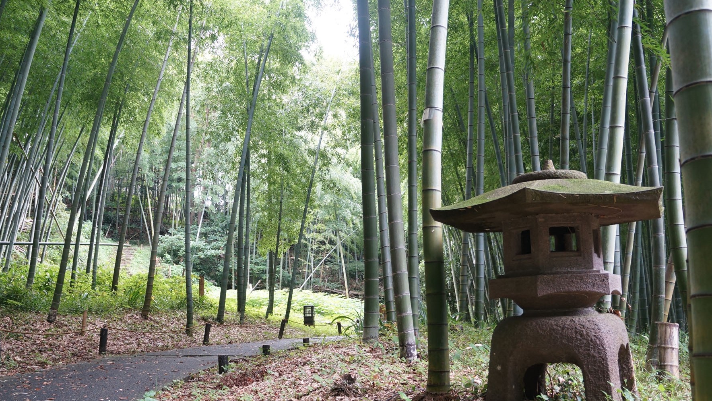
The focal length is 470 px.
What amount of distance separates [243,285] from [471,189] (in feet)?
24.9

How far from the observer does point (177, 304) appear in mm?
10368

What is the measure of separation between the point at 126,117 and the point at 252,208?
25.5ft

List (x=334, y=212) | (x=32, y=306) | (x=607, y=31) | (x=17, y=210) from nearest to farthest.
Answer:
1. (x=607, y=31)
2. (x=32, y=306)
3. (x=17, y=210)
4. (x=334, y=212)

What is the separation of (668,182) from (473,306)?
5916 mm

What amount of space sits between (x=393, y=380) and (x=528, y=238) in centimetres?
140

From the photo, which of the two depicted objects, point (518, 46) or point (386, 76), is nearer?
point (386, 76)

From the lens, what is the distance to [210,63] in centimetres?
993

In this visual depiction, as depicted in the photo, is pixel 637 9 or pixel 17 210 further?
pixel 17 210

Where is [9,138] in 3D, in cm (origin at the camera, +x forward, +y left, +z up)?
(685, 509, 92)

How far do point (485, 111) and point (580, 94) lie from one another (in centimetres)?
131

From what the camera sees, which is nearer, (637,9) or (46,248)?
(637,9)

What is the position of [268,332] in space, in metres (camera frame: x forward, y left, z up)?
(10.01, 1.86, -2.80)

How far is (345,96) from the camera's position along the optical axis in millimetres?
11110

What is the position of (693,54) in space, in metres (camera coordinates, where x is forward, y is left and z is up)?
(1.06, -0.75, 0.32)

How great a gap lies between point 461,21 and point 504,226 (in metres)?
4.25

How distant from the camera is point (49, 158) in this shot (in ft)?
23.0

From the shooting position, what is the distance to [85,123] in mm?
9576

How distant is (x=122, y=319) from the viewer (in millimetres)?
8170

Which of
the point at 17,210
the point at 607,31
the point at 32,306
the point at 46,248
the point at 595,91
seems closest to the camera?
the point at 607,31

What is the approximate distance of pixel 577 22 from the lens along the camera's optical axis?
164 inches

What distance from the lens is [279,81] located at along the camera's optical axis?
1031cm

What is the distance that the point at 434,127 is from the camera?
2.58 m
